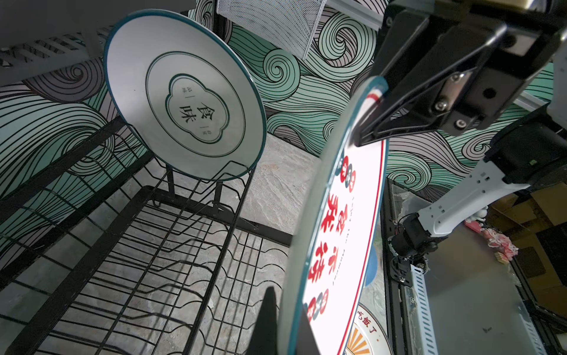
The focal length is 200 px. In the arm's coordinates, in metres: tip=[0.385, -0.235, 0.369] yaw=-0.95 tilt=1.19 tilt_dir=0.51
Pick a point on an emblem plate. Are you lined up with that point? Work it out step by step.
Emblem plate: at (183, 98)
Going straight down, the gripper lands at: (280, 294)
Gap right in the picture ≈ -0.110 m
Gap up in the picture ≈ 0.214 m
Picture right, in the arm's axes = (cos(yaw), sin(yaw)) = (cos(-0.95), sin(-0.95)) = (0.582, -0.813)
Picture up, in the arm's axes = (-sin(yaw), cos(yaw)) = (0.813, 0.582)
Move = gap right × picture right + gap up × picture up = -0.110 × (0.582, -0.813) + 0.214 × (0.813, 0.582) = (0.110, 0.214) m
Target = tip + move = (0.385, -0.235) + (0.110, 0.214) = (0.495, -0.021) m
Distance to move = √(0.110² + 0.214²) = 0.241 m
Lined up (within 0.02 m)? 0.241 ≥ 0.02, so no
